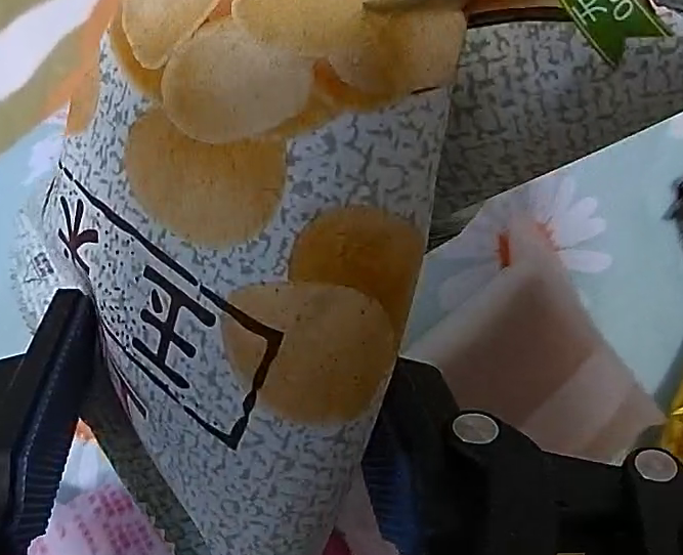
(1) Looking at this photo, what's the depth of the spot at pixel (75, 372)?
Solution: 9.7 cm
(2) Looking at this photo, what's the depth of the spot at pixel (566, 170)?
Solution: 21.8 cm
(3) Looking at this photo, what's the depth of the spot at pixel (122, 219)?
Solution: 9.4 cm
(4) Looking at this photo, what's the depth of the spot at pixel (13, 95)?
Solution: 39.6 cm
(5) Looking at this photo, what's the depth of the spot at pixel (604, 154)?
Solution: 22.1 cm
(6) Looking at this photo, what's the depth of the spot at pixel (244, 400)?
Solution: 8.7 cm
